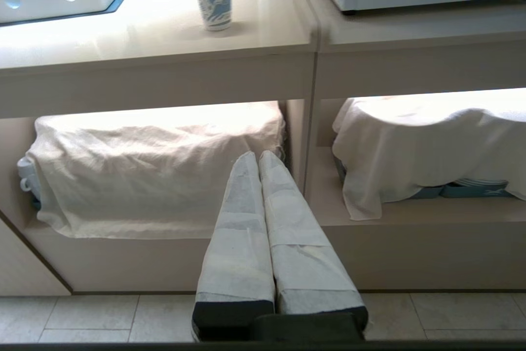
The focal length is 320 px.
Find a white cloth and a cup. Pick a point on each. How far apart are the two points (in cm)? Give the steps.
White cloth: pixel (417, 142), depth ≈ 77.3 cm
Cup: pixel (220, 18), depth ≈ 59.2 cm
Difference in the image plane ≈ 52.0 cm
Depth difference = 77.3 - 59.2 = 18.1 cm
Total distance = √(difference in the image plane² + depth difference²) = √(52.0² + 18.1²) = 55.1 cm
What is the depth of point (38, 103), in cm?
61.9
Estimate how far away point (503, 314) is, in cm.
104.3
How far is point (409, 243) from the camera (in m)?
0.91
